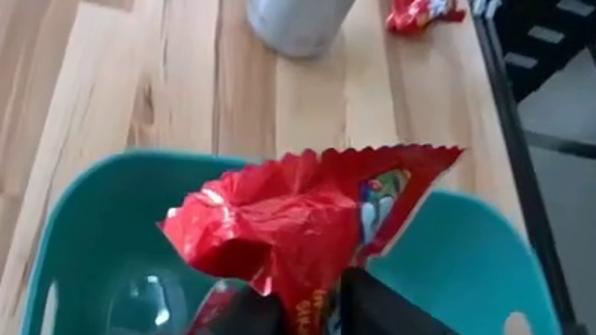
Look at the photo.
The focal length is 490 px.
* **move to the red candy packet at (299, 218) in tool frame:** left by 0.5 centimetres, then up by 2.2 centimetres, then back by 1.0 centimetres
